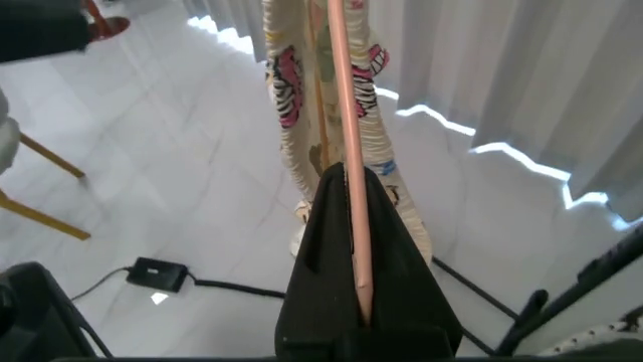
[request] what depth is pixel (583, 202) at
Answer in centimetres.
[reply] 119.2 centimetres
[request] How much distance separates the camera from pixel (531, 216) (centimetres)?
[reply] 119.2 centimetres
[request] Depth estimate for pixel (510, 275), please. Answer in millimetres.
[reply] 1079 millimetres
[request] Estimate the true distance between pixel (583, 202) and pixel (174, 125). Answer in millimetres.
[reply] 1886 millimetres
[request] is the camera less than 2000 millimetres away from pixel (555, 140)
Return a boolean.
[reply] True
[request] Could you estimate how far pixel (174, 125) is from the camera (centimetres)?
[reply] 172.9 centimetres
